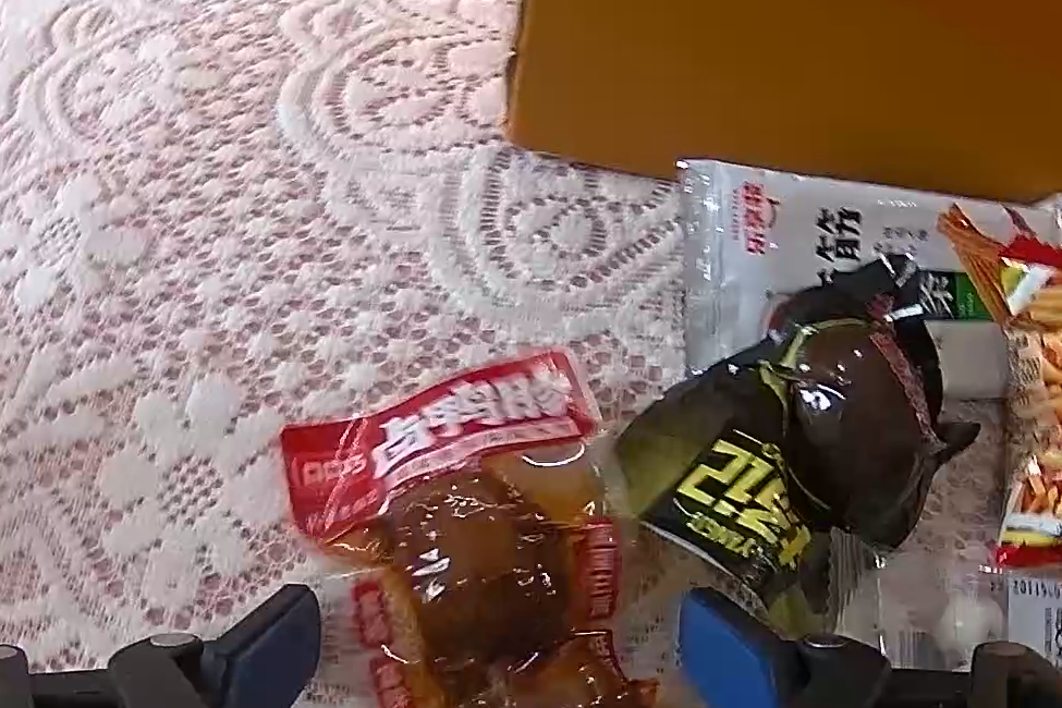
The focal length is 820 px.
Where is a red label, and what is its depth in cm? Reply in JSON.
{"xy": [344, 467], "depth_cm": 16.5}
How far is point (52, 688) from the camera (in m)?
0.09
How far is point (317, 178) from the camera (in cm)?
22.1
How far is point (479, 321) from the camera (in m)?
0.20
